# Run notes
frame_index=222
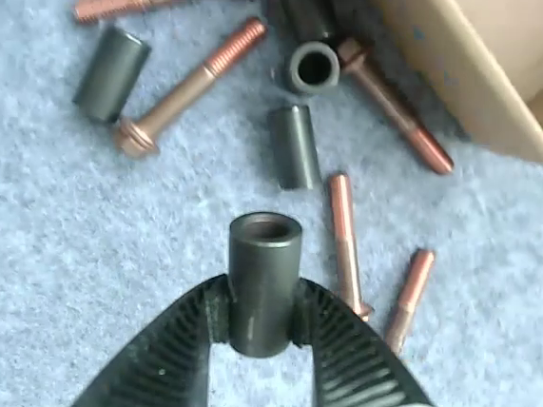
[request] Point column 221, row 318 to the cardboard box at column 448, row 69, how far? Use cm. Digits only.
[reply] 11.4
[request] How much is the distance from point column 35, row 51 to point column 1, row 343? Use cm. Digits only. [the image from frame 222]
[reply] 13.2
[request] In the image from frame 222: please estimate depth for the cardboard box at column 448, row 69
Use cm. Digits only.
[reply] 14.9
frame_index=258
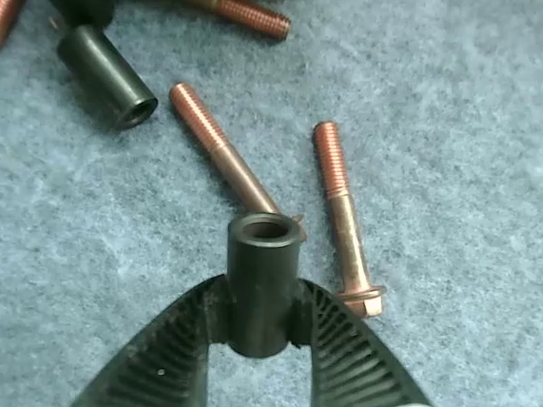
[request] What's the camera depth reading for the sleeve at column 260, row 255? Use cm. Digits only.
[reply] 9.9
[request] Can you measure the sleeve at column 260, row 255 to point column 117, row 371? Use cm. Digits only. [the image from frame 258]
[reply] 3.7
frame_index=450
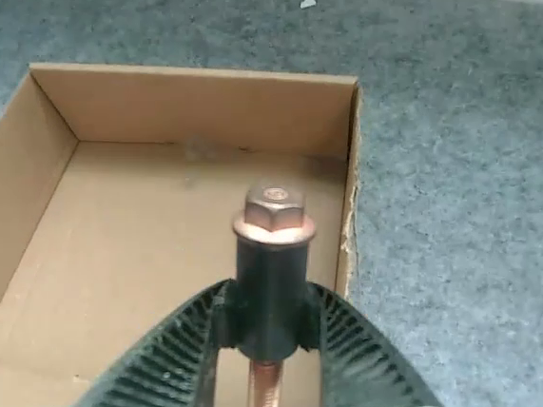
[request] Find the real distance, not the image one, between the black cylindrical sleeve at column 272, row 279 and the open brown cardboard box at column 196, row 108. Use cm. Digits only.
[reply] 12.4
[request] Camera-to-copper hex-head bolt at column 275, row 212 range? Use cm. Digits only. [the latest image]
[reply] 9.8
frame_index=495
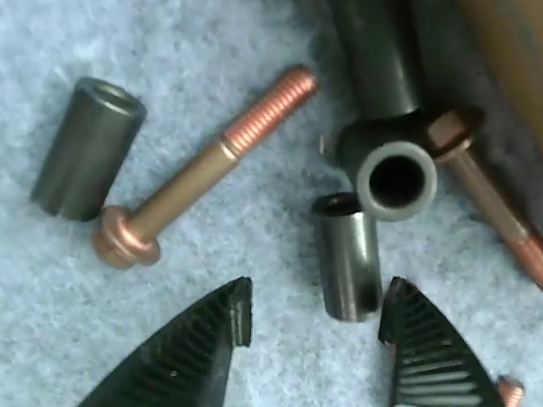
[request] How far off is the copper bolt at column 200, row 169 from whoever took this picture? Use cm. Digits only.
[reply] 11.5
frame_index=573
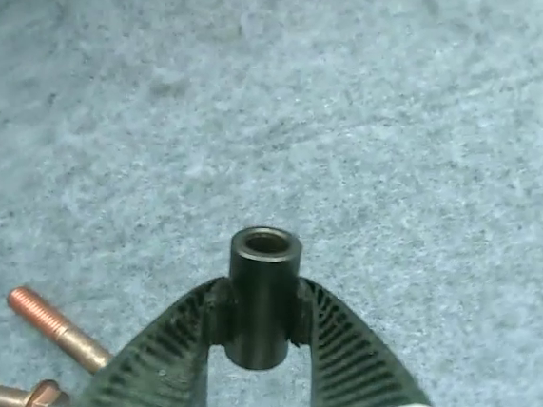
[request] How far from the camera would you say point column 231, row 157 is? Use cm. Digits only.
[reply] 18.7
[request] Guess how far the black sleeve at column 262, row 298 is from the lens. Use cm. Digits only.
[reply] 10.6
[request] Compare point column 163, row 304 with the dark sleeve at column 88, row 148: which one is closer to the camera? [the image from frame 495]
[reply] dark sleeve at column 88, row 148
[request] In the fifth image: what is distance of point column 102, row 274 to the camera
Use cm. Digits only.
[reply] 18.0
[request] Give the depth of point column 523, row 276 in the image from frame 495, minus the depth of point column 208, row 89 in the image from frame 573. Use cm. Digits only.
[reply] -6.0
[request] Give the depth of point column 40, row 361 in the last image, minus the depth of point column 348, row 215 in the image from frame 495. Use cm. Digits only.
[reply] 6.3
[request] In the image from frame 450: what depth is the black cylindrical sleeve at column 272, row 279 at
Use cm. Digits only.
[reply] 10.2
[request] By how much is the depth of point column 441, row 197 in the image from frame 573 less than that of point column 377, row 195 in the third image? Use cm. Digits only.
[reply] 2.7
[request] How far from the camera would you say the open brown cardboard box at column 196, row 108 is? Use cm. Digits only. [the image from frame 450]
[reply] 20.3
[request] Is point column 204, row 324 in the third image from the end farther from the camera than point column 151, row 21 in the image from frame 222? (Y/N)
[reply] N
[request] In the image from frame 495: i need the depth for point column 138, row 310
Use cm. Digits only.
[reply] 14.1
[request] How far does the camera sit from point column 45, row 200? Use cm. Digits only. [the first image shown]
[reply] 18.8
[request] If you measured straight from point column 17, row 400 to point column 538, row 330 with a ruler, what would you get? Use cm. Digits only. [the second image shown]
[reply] 20.0
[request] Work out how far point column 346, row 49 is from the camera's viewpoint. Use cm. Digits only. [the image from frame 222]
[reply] 16.3
